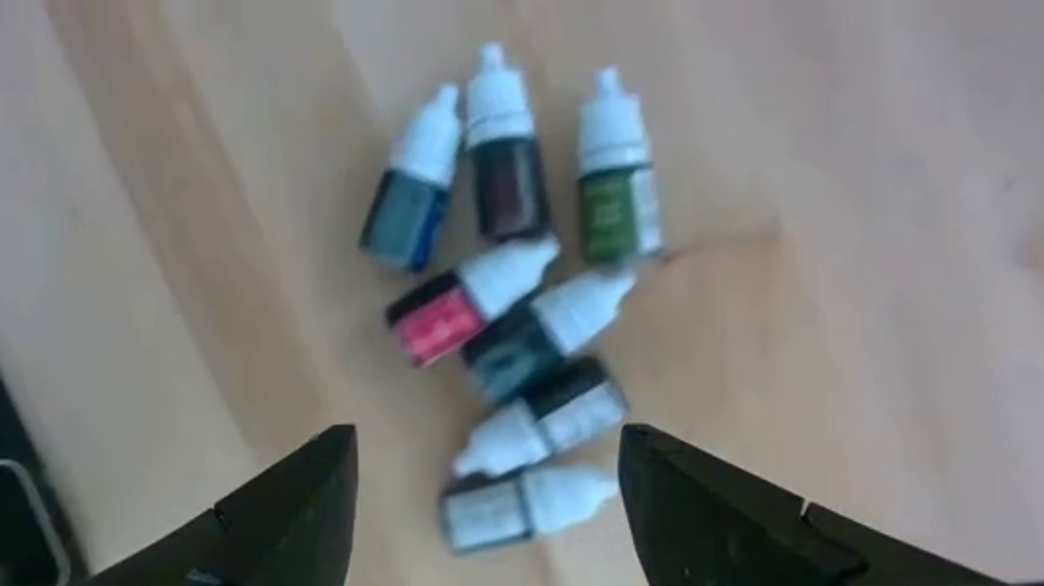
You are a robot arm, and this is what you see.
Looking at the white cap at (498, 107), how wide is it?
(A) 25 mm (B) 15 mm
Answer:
B
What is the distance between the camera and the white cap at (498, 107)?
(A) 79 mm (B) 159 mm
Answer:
B
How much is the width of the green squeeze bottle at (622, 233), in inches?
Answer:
0.7 in
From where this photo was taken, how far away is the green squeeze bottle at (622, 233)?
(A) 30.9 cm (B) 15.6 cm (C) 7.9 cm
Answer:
B
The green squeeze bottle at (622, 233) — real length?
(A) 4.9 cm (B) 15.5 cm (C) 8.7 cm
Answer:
A
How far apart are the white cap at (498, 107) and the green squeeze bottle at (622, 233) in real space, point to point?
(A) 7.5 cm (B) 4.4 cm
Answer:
B
